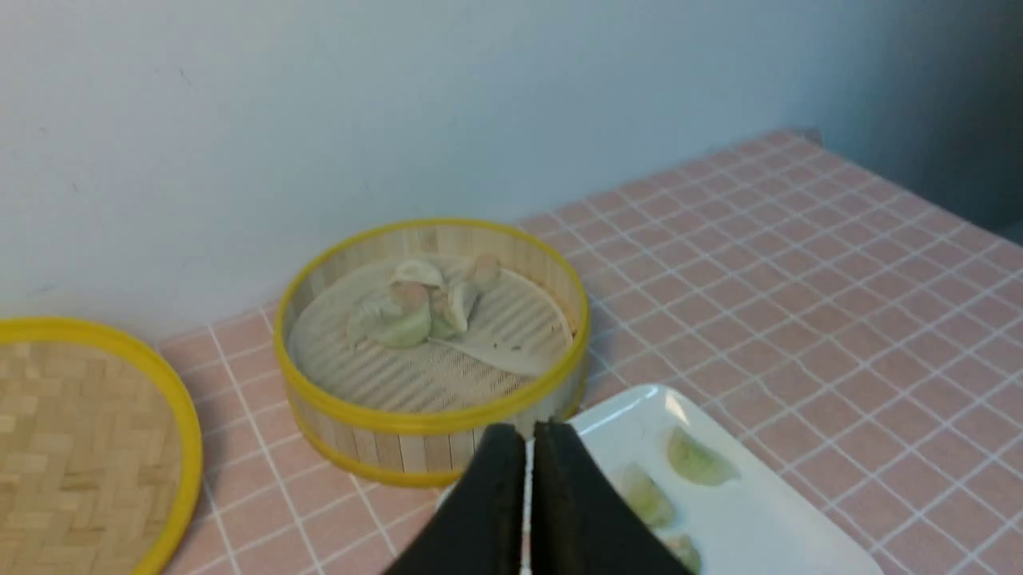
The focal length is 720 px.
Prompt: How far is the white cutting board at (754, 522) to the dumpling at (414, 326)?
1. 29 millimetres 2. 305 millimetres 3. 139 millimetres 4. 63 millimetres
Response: 2. 305 millimetres

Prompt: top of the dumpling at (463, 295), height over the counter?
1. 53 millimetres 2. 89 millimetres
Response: 1. 53 millimetres

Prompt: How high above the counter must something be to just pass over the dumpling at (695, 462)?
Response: 21 millimetres.

